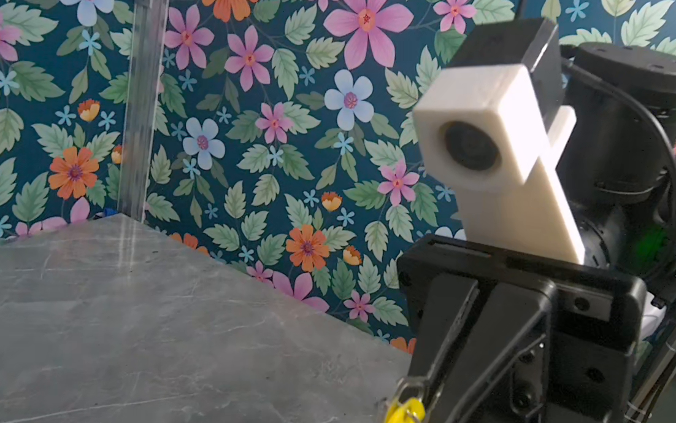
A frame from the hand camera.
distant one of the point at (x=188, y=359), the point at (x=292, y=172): The point at (x=292, y=172)
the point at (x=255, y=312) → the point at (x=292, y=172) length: 24.4 centimeters
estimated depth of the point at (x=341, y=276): 79.4 centimeters
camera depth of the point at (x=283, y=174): 79.6 centimeters
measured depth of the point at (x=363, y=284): 77.9 centimeters
